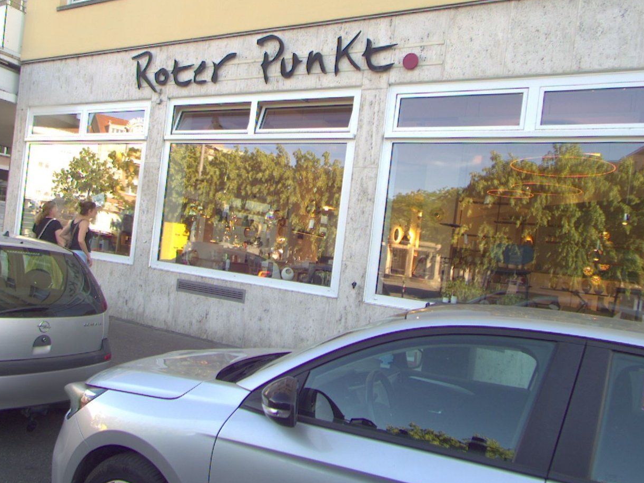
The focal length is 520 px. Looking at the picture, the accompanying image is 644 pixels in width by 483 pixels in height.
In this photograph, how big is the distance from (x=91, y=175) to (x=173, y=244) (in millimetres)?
4031

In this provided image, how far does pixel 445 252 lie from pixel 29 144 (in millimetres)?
8706

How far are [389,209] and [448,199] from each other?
5232 mm

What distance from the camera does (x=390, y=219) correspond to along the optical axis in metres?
6.53

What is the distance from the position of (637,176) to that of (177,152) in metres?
9.99

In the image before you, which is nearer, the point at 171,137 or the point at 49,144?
the point at 171,137

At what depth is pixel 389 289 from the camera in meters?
7.40

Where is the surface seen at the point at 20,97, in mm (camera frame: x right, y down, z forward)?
(-5912, -2730, 9772)

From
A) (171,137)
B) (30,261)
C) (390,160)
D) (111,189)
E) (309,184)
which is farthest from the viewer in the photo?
(111,189)

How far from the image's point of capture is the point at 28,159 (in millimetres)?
9610

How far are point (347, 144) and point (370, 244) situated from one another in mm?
1265

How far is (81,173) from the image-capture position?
10868mm

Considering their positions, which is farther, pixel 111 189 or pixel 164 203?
pixel 111 189

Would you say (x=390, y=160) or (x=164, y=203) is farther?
(x=164, y=203)

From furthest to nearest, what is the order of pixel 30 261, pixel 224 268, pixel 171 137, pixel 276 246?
pixel 276 246 > pixel 224 268 > pixel 171 137 > pixel 30 261

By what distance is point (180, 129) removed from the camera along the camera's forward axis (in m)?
8.28

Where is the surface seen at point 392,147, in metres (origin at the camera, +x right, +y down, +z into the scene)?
(0.84, -1.10, 6.50)

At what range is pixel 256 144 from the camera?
24.2 ft

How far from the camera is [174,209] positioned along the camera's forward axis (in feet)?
27.4

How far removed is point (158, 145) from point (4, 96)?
406cm

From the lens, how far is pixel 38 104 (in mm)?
9458

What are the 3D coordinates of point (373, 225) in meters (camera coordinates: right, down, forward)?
(0.61, -0.19, 6.50)

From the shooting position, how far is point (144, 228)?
8.13 m
